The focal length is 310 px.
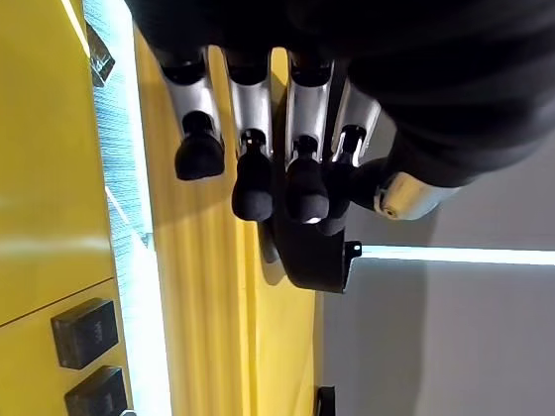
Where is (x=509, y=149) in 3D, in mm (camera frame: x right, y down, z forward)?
(49, -12, 67)

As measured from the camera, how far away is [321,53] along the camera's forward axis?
6.6 centimetres

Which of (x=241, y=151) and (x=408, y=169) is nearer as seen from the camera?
(x=408, y=169)

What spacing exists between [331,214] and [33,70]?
0.405 ft

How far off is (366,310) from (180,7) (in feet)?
2.605

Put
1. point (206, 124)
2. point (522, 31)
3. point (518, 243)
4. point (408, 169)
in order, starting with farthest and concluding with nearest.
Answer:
1. point (518, 243)
2. point (206, 124)
3. point (408, 169)
4. point (522, 31)

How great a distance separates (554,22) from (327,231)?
0.366ft

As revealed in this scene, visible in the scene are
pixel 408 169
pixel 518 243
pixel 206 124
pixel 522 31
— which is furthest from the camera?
pixel 518 243

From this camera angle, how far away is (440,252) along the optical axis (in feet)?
2.356

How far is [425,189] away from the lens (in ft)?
0.310

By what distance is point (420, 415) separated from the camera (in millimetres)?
735

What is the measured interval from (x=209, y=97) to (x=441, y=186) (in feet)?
0.272

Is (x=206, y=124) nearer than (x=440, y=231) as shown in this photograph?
Yes

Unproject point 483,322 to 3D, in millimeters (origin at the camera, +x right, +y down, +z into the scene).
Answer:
(475, 265, 700)

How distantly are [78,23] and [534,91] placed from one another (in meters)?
0.148

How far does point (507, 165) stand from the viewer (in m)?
0.077

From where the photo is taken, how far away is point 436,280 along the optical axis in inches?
28.51

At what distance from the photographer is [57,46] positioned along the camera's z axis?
0.118m

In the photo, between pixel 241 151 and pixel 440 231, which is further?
pixel 440 231

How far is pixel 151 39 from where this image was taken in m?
0.090

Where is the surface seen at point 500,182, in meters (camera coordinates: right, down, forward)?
(0.479, -0.053, 0.677)

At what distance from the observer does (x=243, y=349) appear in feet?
0.758

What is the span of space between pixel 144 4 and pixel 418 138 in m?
0.072
